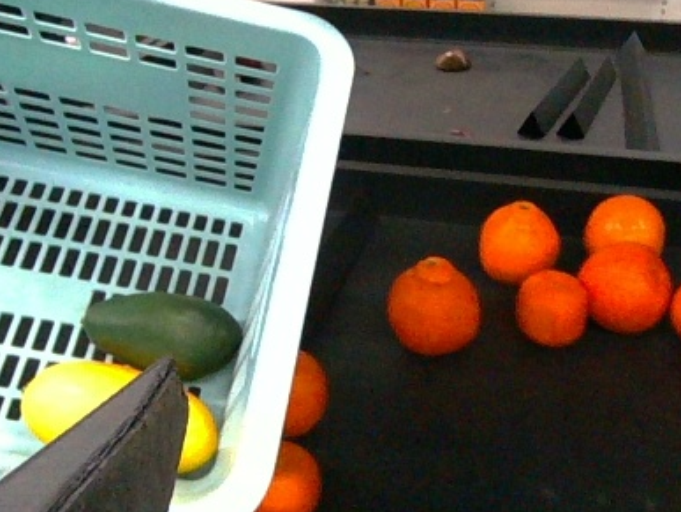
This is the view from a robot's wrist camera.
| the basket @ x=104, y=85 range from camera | 468 mm |
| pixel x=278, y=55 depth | 415 mm |
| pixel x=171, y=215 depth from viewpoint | 554 mm |
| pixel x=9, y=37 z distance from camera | 443 mm |
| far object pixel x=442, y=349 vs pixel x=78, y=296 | pixel x=442, y=349 |
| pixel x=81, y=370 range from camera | 458 mm |
